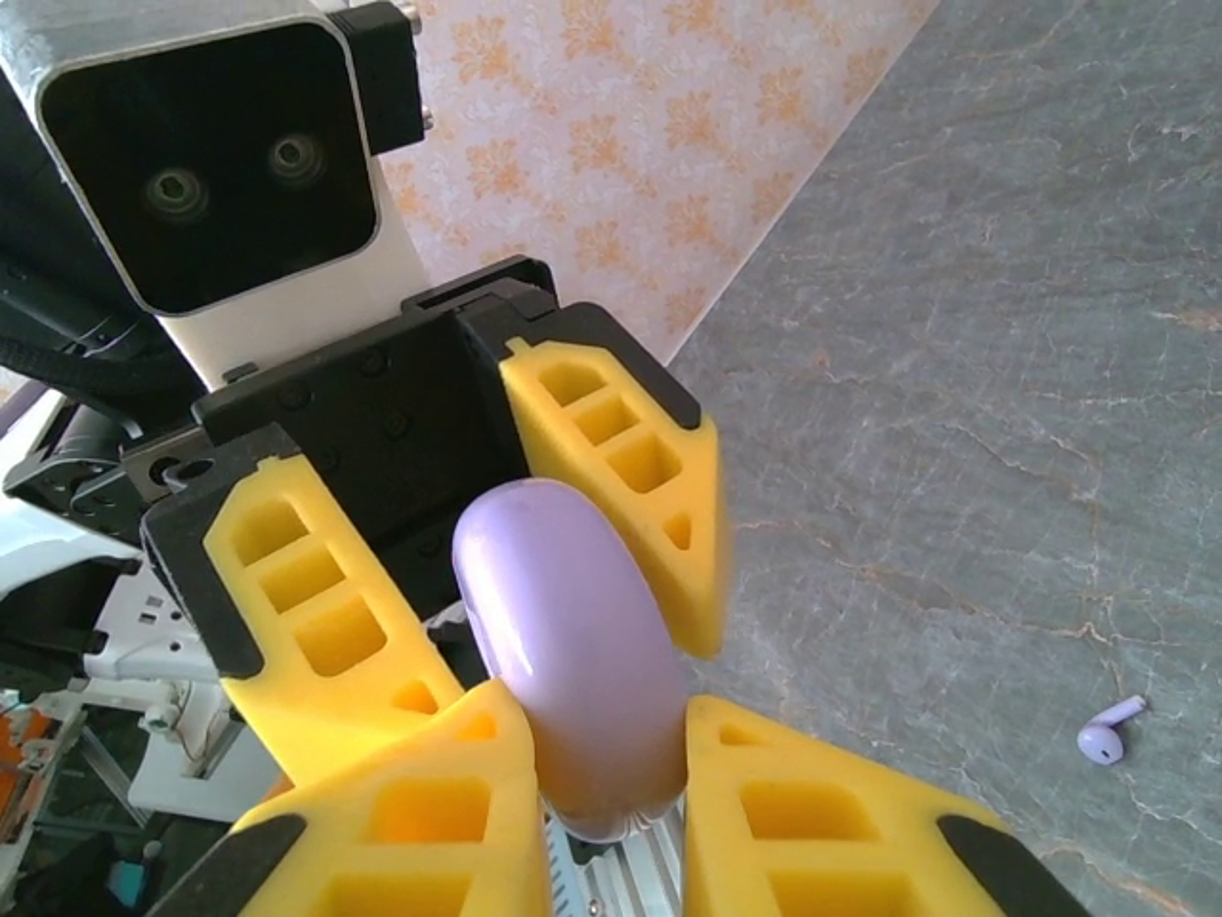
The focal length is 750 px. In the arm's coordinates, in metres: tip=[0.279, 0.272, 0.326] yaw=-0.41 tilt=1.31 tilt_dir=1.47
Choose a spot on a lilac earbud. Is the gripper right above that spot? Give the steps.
Lilac earbud: at (1100, 744)
Going straight down, the gripper lands at: (621, 733)
Offset right in the image ~ -0.030 m, ignoring height (the point only appears right of the landing spot because of the viewpoint)
Offset up in the image ~ 0.079 m
Image right, in the arm's axes = (cos(yaw), sin(yaw)) = (cos(-0.41), sin(-0.41)) = (0.917, -0.399)
Image up, in the arm's axes = (-sin(yaw), cos(yaw)) = (0.399, 0.917)
Move = offset right * image right + offset up * image up = -0.030 * (0.917, -0.399) + 0.079 * (0.399, 0.917) = (0.004, 0.084) m
Goal = tip + move = (0.279, 0.272) + (0.004, 0.084) = (0.283, 0.356) m
Length of the move = sqrt(0.004**2 + 0.084**2) = 0.084 m
Lined up (within 0.02 m)? 0.084 >= 0.02, so no
